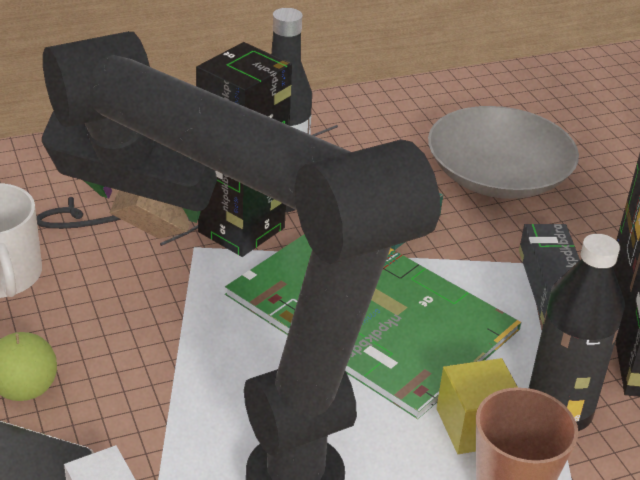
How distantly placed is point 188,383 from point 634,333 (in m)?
0.42

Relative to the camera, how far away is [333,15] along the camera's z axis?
3.54 meters

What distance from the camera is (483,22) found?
3552 mm

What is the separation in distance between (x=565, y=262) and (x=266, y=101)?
1.149ft

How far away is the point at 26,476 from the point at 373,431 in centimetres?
30.7

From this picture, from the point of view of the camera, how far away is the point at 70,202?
130.3cm

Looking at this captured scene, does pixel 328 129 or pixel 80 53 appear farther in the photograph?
pixel 328 129

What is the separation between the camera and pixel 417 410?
1.07 m

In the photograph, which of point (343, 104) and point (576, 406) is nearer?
point (576, 406)

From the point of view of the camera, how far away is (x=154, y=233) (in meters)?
1.20

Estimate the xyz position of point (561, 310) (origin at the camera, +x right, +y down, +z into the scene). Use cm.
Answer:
(20.6, 6.0, 100.3)

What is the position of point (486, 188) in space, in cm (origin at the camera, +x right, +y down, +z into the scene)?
(18.6, -5.8, 131.3)

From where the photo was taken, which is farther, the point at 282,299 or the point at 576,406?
the point at 282,299

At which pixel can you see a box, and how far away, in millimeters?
(150, 215), 1153 millimeters

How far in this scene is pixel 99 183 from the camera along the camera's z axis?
1.09 metres

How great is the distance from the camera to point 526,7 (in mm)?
3646

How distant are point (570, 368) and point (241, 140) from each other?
408 millimetres

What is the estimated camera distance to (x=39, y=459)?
3.314 feet
